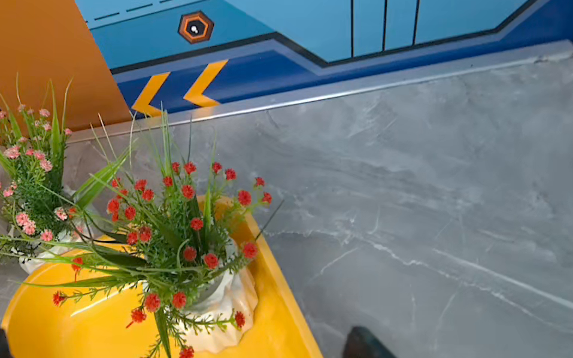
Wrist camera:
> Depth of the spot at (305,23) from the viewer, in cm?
51.2 cm
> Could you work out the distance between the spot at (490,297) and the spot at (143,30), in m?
0.441 m
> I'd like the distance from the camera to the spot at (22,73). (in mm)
499 mm
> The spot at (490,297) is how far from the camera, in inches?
15.8 in
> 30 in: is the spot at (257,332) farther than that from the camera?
no
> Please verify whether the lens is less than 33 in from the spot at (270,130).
yes
